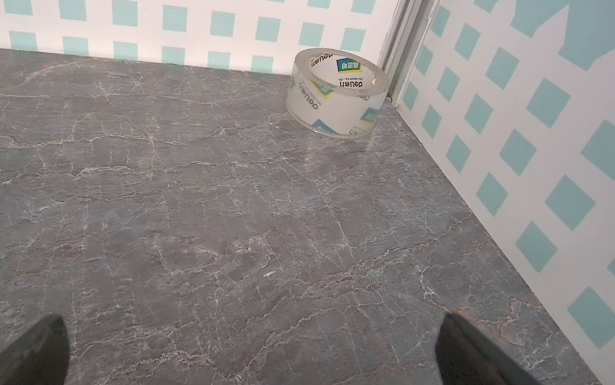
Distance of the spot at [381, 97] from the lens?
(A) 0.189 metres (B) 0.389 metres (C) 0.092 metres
B
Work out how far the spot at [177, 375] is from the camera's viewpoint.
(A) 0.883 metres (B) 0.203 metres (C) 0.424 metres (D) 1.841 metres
B
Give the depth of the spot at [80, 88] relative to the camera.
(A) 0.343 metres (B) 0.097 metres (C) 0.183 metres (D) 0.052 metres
A
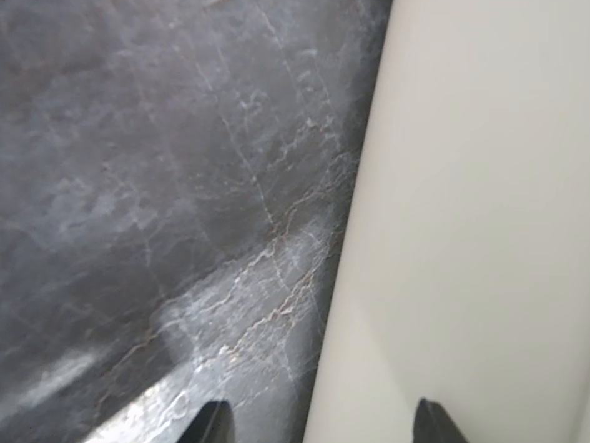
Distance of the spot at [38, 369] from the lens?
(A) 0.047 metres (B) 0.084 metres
B
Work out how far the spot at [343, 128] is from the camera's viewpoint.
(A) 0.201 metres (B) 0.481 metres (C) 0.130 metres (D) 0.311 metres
C
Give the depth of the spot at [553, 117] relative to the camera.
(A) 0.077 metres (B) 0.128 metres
A
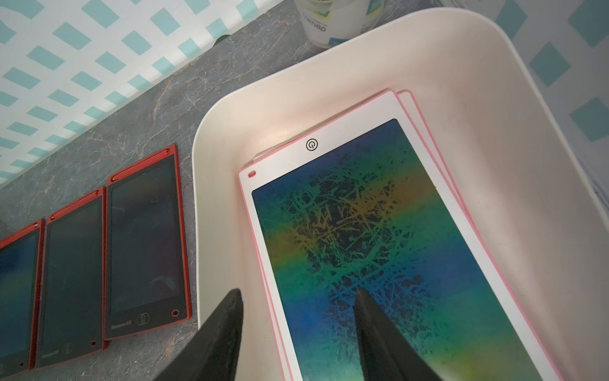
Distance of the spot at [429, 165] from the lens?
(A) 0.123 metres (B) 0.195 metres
B
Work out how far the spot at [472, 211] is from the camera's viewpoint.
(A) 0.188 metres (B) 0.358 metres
A
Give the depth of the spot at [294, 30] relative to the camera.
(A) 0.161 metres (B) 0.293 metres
B
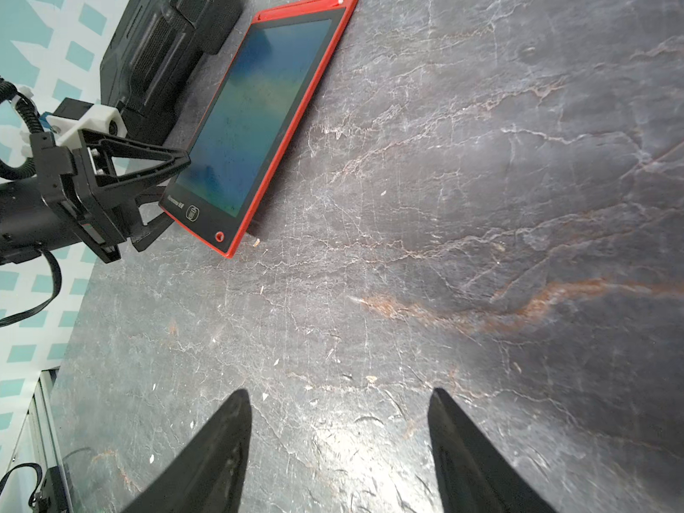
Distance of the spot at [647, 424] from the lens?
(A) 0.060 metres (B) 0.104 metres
B
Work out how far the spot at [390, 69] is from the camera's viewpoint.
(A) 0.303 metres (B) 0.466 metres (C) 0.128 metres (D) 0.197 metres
D
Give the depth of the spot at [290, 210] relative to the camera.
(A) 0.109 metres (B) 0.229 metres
B
